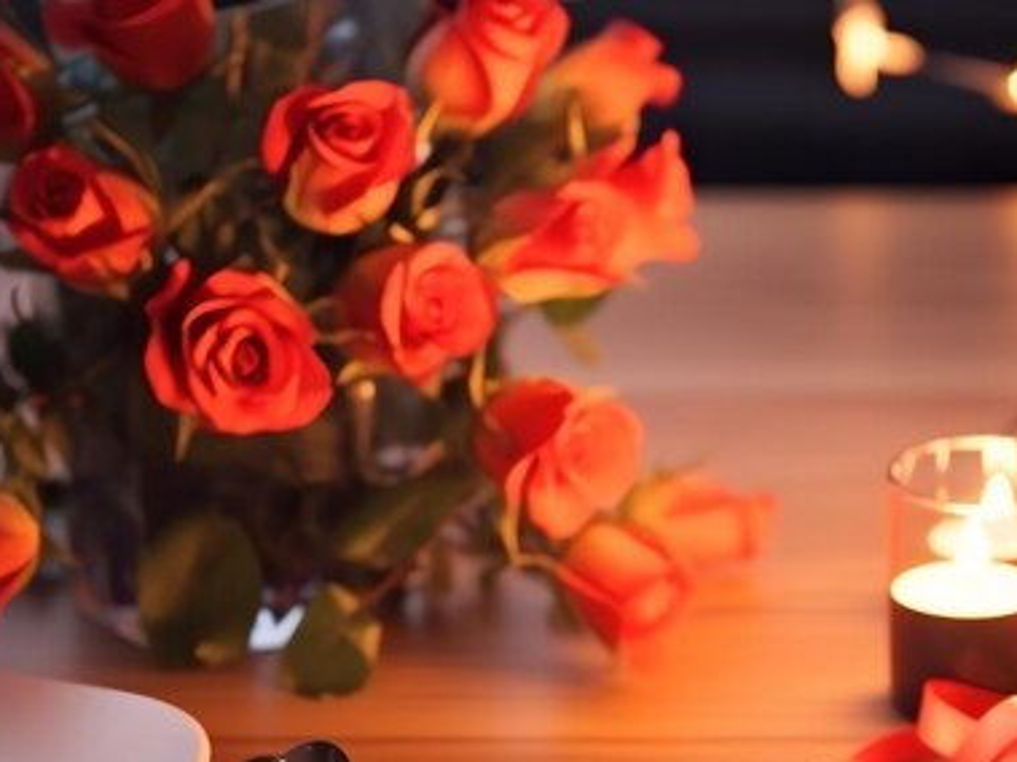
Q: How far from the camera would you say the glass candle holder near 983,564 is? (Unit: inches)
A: About 43.4 in.
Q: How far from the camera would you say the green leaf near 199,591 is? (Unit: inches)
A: About 43.7 in.
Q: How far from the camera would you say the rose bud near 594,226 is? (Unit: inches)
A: About 43.0 in.
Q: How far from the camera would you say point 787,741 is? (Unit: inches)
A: About 42.6 in.
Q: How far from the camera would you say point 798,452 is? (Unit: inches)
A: About 50.9 in.
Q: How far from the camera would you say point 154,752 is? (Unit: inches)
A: About 39.9 in.
